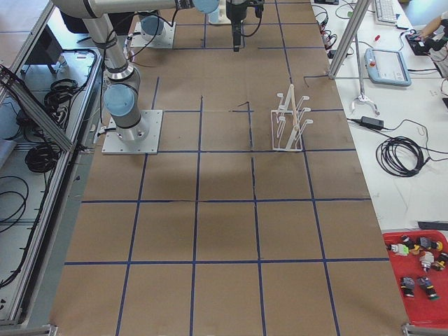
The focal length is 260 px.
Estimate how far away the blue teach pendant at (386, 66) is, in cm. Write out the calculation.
Opposite edges: (366, 64), (407, 69)
Actual span: about 23.9 cm
Span in the image = sqrt((407 - 366)^2 + (69 - 64)^2) = 41 px
Depth = focal length * actual span / span in the image = 260 * 23.9 / 41 = 151.6 cm
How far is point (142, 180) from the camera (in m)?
1.114
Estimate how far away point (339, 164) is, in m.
1.141
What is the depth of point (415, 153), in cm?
124.7
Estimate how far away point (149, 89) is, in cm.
137.9
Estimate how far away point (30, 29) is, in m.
1.605
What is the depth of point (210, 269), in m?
0.935
